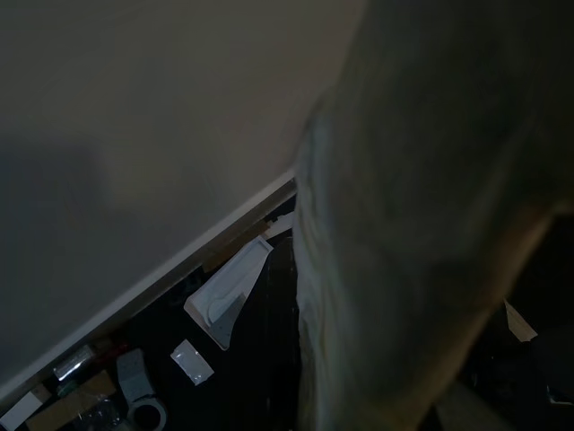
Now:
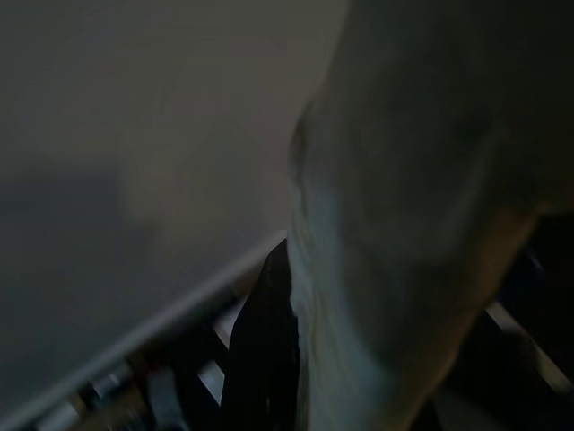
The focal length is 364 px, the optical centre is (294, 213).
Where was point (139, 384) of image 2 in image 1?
[106, 366]
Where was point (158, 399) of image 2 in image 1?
[127, 380]
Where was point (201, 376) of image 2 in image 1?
[174, 356]
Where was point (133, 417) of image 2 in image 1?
[102, 400]
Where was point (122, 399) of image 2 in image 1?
[88, 383]
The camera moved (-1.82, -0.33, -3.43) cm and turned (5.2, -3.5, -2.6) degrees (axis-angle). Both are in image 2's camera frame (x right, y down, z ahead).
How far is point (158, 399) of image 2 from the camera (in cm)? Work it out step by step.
In image 1: (127, 380)
Lens distortion: small
With the camera's turn undone = (127, 380) rotated by (-5.2, 3.5, 2.6) degrees = (138, 409)
Disparity in x = 138 - 158 = -20 px
Pixels from centre = 138 - 294 = -156 px
Depth = (focal length × move right - pixels from centre × move ahead) / disparity = (364 × (-1.82) - (-156) × (-3.43)) / (-20) = (-662.48 - 535.08) / (-20) = -1197.56 / (-20) = 59.9 cm
